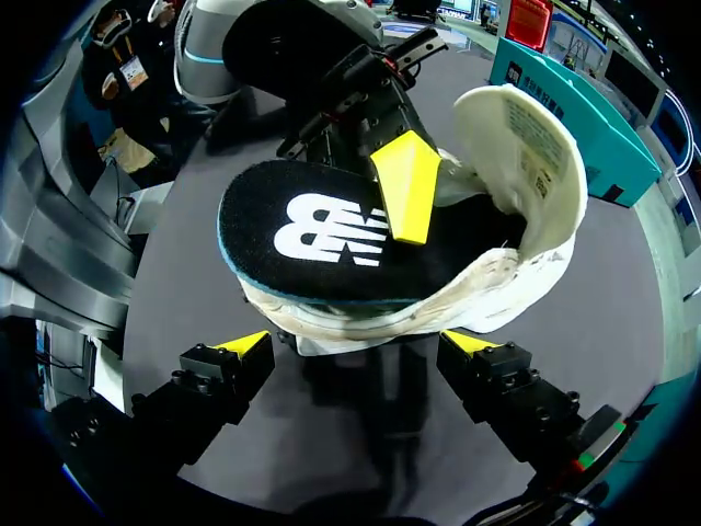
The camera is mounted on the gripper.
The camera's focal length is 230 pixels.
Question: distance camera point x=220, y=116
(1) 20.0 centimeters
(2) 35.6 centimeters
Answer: (2) 35.6 centimeters

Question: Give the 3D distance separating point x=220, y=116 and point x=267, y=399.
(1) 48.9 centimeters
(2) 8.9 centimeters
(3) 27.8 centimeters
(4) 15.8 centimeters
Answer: (1) 48.9 centimeters

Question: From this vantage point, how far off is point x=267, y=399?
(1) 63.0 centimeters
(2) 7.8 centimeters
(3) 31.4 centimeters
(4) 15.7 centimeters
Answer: (4) 15.7 centimeters

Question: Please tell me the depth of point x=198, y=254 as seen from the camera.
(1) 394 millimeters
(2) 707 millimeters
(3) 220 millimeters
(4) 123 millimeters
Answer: (3) 220 millimeters

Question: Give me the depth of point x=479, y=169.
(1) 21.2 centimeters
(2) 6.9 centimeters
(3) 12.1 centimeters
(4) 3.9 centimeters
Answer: (3) 12.1 centimeters

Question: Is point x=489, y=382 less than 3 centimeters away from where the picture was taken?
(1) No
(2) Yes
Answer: (1) No

